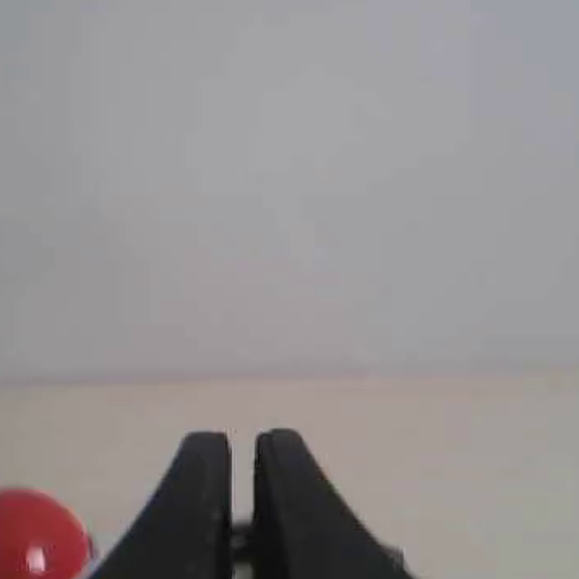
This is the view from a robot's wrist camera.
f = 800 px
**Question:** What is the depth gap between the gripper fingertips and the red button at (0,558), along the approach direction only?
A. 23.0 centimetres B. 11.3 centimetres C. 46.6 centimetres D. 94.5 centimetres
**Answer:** A

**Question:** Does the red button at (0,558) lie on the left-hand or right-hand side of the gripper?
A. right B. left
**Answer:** B

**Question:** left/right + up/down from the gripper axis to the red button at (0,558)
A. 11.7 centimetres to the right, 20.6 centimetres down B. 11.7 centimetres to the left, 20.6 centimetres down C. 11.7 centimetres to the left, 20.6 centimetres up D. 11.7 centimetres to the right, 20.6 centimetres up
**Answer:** B

